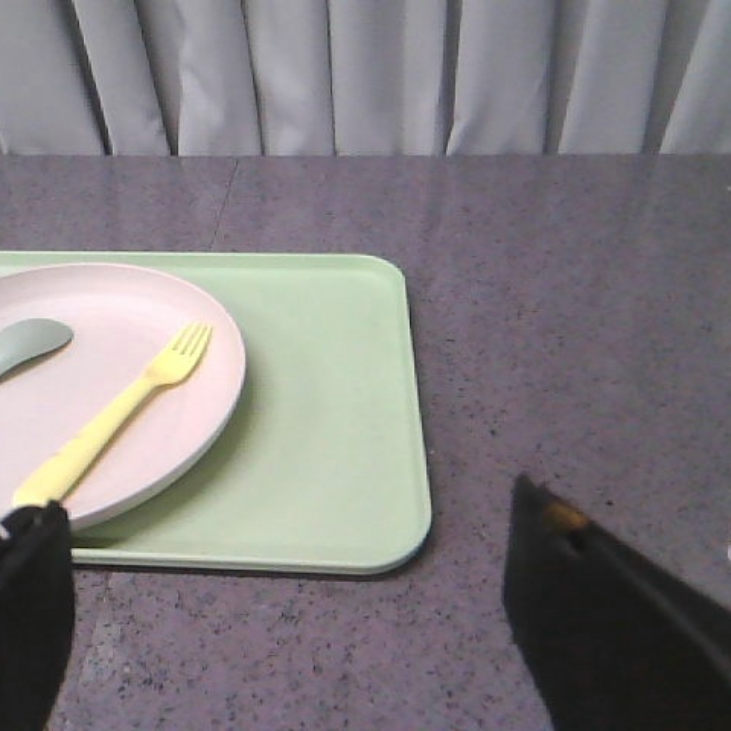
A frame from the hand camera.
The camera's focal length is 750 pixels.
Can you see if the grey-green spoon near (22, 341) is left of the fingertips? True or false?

True

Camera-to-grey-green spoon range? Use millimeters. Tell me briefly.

About 461mm from the camera.

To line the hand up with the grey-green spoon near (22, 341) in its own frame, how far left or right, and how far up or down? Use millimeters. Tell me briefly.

Move 157mm left and 87mm down.

